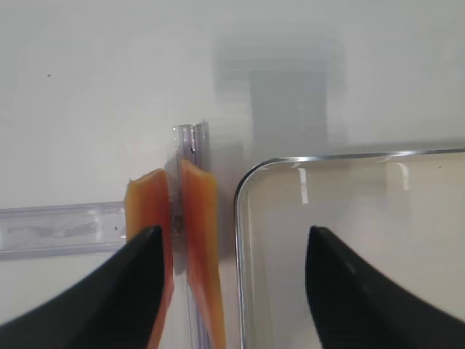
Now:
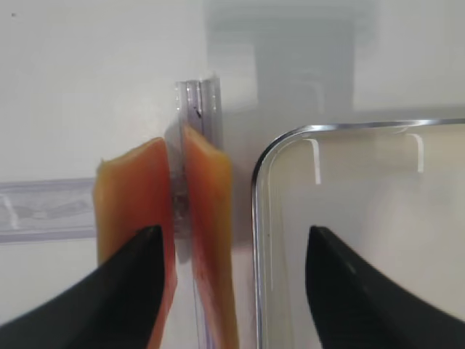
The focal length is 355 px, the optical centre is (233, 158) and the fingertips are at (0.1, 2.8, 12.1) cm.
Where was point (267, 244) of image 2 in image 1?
[248, 257]
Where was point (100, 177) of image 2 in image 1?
[128, 190]
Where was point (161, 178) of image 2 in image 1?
[163, 201]
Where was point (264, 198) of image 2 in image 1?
[245, 217]
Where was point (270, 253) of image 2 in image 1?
[251, 264]
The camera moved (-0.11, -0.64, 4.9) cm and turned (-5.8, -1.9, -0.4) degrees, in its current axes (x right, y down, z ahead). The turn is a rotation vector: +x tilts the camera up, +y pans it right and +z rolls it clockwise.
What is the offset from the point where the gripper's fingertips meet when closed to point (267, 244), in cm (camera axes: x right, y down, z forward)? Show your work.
Match in image 1: (248, 257)
Lens distortion: small
Without the rotation = (248, 257) rotated by (5.8, 1.9, 0.4) degrees = (259, 219)
Disparity in y = 219 - 244 = -25 px
Pixels from centre = 219 - 158 = 61 px
Depth = (focal length * move down - pixels from centre * move ahead) / disparity = (355 * (-0.64) - 61 * 4.9) / (-25) = (-227.2 - 298.9) / (-25) = -526.1 / (-25) = 21.0 cm
Right of the camera = (x - centre x) * depth / focal length = (267 - 233) * 21.0 / 355 = 2.0 cm
Down from the camera = (y - centre y) * depth / focal length = (244 - 158) * 21.0 / 355 = 5.1 cm
From the fingertips = (right, down, depth) - fingertips = (2.0, 5.1, 21.0) - (0.1, 2.8, 12.1) = (1.9, 2.3, 8.9) cm
Would closing now pinch that exact spot? no
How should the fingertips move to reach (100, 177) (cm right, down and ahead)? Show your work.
Match in image 1: (128, 190)
Lens distortion: small
Without the rotation = (128, 190) rotated by (5.8, 1.9, 0.4) degrees = (141, 153)
Disparity in x = 141 - 100 = 41 px
Pixels from centre = 141 - 233 = -92 px
Depth = (focal length * move right - pixels from centre * move ahead) / disparity = (355 * (-0.11) - (-92) * 4.9) / 41 = (-39.05 - (-450.8)) / 41 = 411.75 / 41 = 10.0 cm
Right of the camera = (x - centre x) * depth / focal length = (100 - 233) * 10.0 / 355 = -3.7 cm
Down from the camera = (y - centre y) * depth / focal length = (177 - 158) * 10.0 / 355 = 0.5 cm
From the fingertips = (right, down, depth) - fingertips = (-3.7, 0.5, 10.0) - (0.1, 2.8, 12.1) = (-3.8, -2.3, -2.1) cm
Would closing now pinch that exact spot? no
